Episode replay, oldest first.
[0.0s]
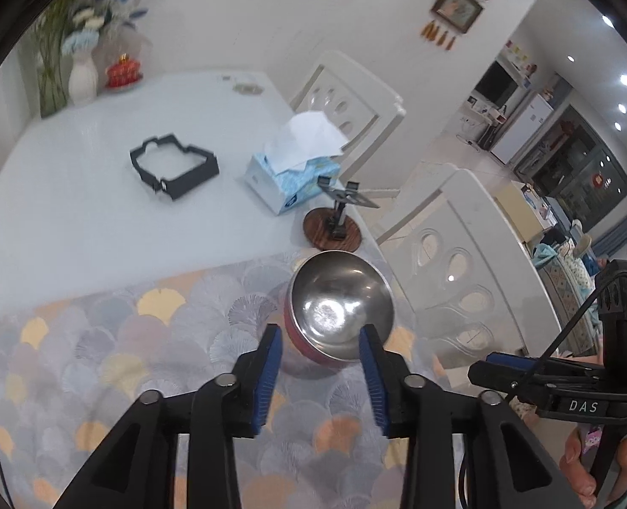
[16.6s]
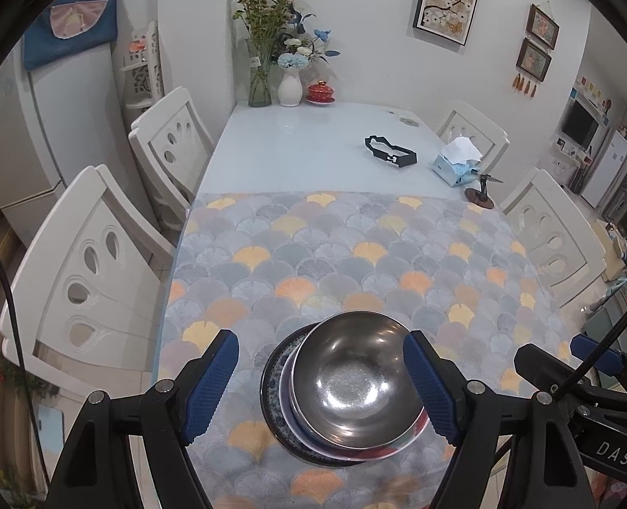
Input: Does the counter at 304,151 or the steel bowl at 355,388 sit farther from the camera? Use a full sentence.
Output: Between the counter at 304,151 and the steel bowl at 355,388, the more distant from the lens is the counter.
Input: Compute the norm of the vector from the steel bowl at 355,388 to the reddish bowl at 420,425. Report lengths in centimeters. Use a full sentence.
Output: The straight-line distance between the steel bowl at 355,388 and the reddish bowl at 420,425 is 7.4 cm.
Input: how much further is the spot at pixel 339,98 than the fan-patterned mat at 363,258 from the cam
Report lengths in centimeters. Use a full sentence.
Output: How much farther the spot at pixel 339,98 is than the fan-patterned mat at 363,258 from the camera: 55.9 cm.
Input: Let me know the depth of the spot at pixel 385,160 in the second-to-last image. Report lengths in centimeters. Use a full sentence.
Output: The camera depth at the spot at pixel 385,160 in the second-to-last image is 139.8 cm.
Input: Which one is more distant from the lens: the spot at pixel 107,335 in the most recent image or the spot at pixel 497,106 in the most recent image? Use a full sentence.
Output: When the spot at pixel 107,335 in the most recent image and the spot at pixel 497,106 in the most recent image are compared by camera distance, the farther is the spot at pixel 497,106 in the most recent image.
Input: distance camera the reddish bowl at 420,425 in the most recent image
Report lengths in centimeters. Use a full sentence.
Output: The estimated depth of the reddish bowl at 420,425 in the most recent image from the camera is 18.2 cm.
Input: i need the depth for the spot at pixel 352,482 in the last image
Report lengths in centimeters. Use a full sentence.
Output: Looking through the camera, the spot at pixel 352,482 in the last image is about 20.8 cm away.
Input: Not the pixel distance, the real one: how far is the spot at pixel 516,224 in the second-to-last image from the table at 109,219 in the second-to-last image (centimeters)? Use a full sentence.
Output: The real-world distance between the spot at pixel 516,224 in the second-to-last image and the table at 109,219 in the second-to-last image is approximately 334.7 cm.
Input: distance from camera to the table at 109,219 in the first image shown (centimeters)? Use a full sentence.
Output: The camera depth at the table at 109,219 in the first image shown is 28.7 cm.
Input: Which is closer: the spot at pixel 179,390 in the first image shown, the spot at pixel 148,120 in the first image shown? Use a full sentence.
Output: In the comparison between the spot at pixel 179,390 in the first image shown and the spot at pixel 148,120 in the first image shown, the closer to the camera is the spot at pixel 179,390 in the first image shown.
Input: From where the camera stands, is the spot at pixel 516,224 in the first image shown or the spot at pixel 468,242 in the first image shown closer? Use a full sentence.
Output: Comparing how far the spot at pixel 516,224 in the first image shown and the spot at pixel 468,242 in the first image shown are from the camera, the nearer is the spot at pixel 468,242 in the first image shown.
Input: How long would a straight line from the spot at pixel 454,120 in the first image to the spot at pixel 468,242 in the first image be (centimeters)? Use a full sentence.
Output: The direct distance between the spot at pixel 454,120 in the first image and the spot at pixel 468,242 in the first image works out to 409.9 cm.
